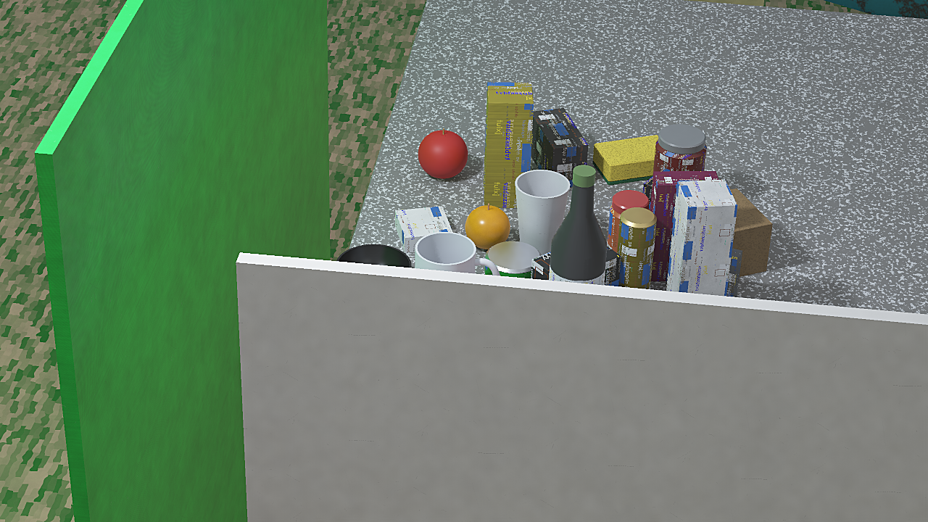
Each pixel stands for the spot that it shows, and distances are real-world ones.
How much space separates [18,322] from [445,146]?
142.4 cm

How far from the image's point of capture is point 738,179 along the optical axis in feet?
10.367

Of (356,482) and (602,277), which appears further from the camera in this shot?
(602,277)

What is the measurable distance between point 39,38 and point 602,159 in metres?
2.531

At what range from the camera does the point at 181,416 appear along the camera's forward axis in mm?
2868

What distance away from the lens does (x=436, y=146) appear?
10.141 feet

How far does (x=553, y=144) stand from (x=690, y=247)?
441 millimetres

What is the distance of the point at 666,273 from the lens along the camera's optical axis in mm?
2897

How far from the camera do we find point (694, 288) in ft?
9.041

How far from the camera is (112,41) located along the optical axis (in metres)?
2.349

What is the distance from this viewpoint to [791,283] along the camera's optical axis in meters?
2.911

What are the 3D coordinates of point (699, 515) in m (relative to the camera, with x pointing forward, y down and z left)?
(2.290, 0.299, -0.278)

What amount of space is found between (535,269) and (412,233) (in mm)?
234

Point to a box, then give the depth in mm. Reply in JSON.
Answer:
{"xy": [557, 143], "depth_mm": 3089}

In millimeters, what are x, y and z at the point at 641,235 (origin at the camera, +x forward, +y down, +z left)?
(2794, -36, -256)

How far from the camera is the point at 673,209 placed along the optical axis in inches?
111.64

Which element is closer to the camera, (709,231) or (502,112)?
(709,231)
